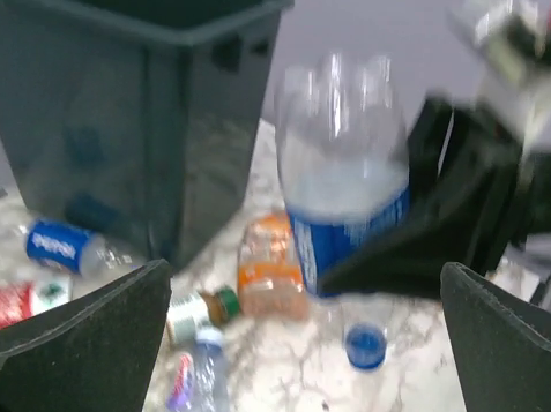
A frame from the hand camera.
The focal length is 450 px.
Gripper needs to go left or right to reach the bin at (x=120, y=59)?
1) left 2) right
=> 1)
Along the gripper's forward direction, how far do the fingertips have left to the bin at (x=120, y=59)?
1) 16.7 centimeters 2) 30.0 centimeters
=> 2)
